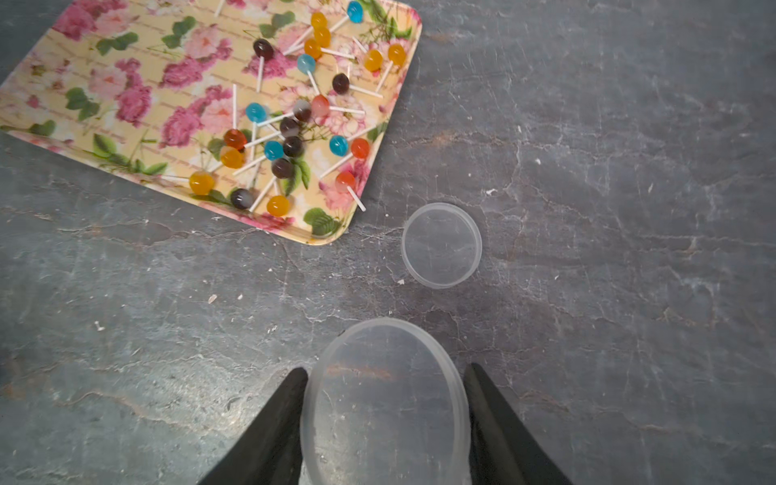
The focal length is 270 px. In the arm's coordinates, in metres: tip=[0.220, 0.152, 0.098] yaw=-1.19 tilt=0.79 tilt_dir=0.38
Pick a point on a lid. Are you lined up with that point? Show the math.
Lid: at (440, 238)
Where the gripper would land if lowered vertically: (383, 364)
Error right in the picture ~ 0.040 m
Error up in the picture ~ 0.079 m
Picture right, in the arm's axes = (cos(yaw), sin(yaw)) = (cos(-1.19), sin(-1.19)) = (0.372, -0.928)
Picture up, in the arm's axes = (-sin(yaw), cos(yaw)) = (0.928, 0.372)
Move = error right * picture right + error up * picture up = 0.040 * (0.372, -0.928) + 0.079 * (0.928, 0.372) = (0.088, -0.008) m
Goal = tip + move = (0.220, 0.152) + (0.088, -0.008) = (0.308, 0.144) m
Distance to move = sqrt(0.088**2 + (-0.008)**2) = 0.088 m
Lined up (within 0.02 m)? 0.088 >= 0.02, so no
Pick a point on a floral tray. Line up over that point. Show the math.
Floral tray: at (117, 93)
Where the gripper would land if lowered vertically: (383, 364)
Error right in the picture ~ -0.224 m
Error up in the picture ~ 0.194 m
Picture right, in the arm's axes = (cos(yaw), sin(yaw)) = (cos(-1.19), sin(-1.19)) = (0.372, -0.928)
Picture up, in the arm's axes = (-sin(yaw), cos(yaw)) = (0.928, 0.372)
Move = error right * picture right + error up * picture up = -0.224 * (0.372, -0.928) + 0.194 * (0.928, 0.372) = (0.097, 0.280) m
Goal = tip + move = (0.220, 0.152) + (0.097, 0.280) = (0.317, 0.432) m
Distance to move = sqrt(0.097**2 + 0.280**2) = 0.296 m
Lined up before moving (within 0.02 m)? 0.296 >= 0.02, so no
